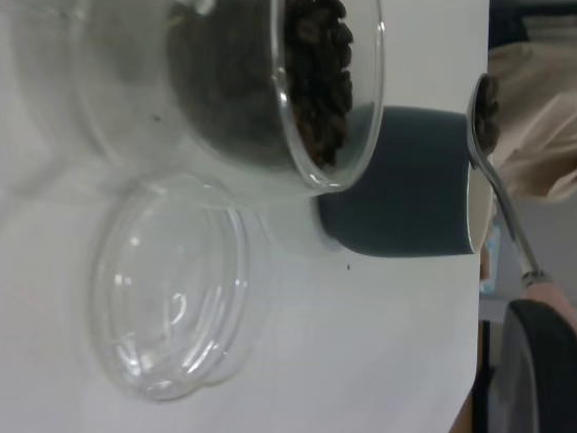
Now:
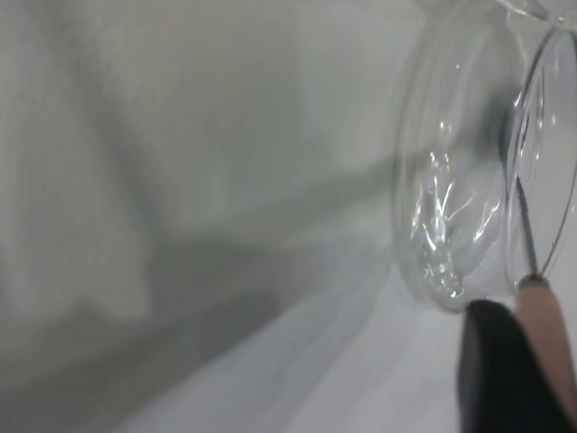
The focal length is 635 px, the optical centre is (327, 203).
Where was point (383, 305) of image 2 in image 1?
[100, 406]
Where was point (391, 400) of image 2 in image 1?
out of view
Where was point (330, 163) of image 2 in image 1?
[31, 303]
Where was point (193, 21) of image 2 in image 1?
out of view
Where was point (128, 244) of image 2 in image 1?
out of view
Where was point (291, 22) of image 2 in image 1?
out of view
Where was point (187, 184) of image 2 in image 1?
out of view
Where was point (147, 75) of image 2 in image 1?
out of view
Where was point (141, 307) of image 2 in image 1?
out of view
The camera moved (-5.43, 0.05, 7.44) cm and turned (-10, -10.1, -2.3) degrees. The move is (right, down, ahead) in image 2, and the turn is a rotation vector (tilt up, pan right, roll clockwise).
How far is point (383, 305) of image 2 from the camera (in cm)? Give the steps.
Match in image 1: (100, 406)
Lens distortion: small
With the camera's turn undone = (100, 406) rotated by (10, 10.1, 2.3) degrees = (221, 276)
Parallax in x = 221 - 383 = -162 px
Pixels from centre = 221 - 327 = -106 px
Depth = (focal length * move right - pixels from centre * move ahead) / parallax = (635 * (-5.43) - (-106) * 7.44) / (-162) = (-3448.05 - (-788.64)) / (-162) = -2659.41 / (-162) = 16.4 cm
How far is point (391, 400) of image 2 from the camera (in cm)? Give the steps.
Match in image 1: out of view, so can't triangulate
Depth by eye: about 18.6 cm
